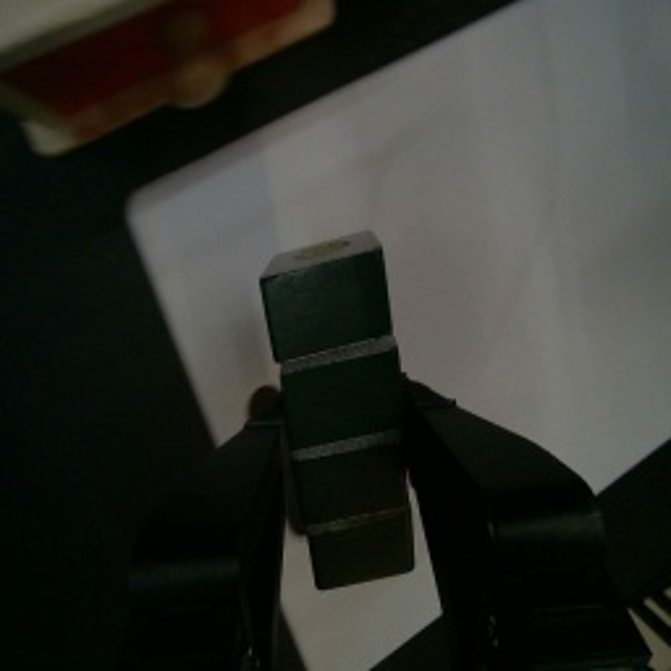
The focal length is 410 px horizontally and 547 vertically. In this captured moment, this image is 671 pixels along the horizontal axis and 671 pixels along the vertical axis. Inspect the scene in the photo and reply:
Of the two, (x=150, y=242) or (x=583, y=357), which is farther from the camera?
(x=583, y=357)

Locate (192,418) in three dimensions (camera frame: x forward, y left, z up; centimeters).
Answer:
(22.5, 7.9, -3.3)

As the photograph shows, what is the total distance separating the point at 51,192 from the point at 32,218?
1.3 centimetres

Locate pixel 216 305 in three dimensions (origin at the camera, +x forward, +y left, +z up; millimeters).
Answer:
(216, 63, 13)

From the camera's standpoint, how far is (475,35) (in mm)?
218

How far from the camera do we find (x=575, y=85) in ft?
0.771

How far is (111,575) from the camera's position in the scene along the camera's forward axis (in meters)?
0.231

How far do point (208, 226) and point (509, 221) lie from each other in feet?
0.560

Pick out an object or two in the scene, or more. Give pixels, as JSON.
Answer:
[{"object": "sushi roll", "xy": [336, 370]}]

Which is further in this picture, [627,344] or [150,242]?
[627,344]

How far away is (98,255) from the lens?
20.1 cm

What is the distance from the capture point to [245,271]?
21.6cm

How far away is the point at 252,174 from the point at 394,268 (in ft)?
0.281

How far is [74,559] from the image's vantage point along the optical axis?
22.5cm

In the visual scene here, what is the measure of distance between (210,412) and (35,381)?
8.6cm

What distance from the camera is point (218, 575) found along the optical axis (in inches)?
2.73

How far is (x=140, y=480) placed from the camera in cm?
22.5

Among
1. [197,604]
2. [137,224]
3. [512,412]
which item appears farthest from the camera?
[512,412]
